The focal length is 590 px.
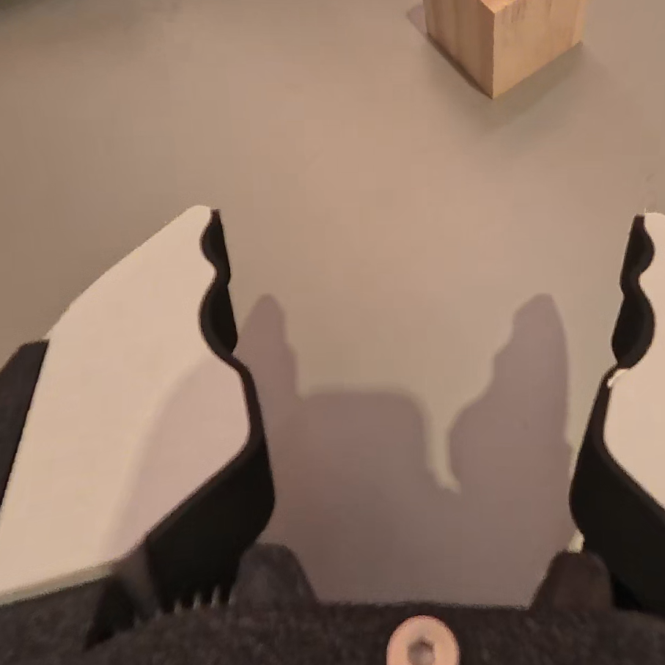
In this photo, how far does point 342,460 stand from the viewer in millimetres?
217

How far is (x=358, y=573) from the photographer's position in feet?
0.677

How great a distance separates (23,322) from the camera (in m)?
0.263

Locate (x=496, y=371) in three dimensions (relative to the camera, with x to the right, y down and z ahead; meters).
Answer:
(0.060, 0.013, 0.210)

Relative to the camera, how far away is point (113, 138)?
0.279 metres

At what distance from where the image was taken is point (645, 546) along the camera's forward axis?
66 mm

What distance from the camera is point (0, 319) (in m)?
0.266

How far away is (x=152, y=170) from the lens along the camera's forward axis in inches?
10.60

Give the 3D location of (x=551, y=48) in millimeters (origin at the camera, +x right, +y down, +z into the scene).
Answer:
(94, -122, 226)

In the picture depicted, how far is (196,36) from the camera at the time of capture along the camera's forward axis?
0.934 feet

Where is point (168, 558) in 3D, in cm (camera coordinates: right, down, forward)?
(-1.6, 2.3, 7.0)

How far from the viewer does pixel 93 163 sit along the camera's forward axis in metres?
0.277
